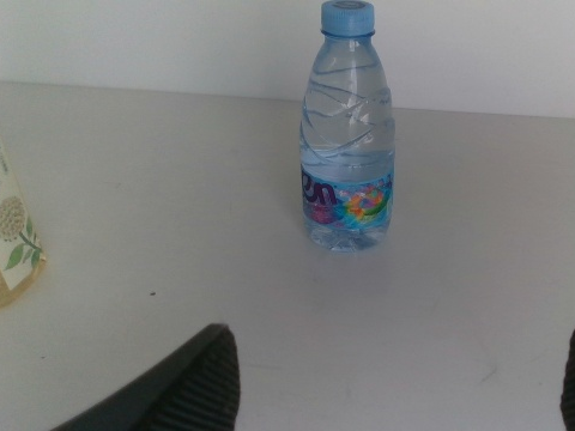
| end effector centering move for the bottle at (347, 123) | Left: 2.4 centimetres and up: 1.1 centimetres. |
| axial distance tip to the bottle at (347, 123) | 23.7 centimetres. |
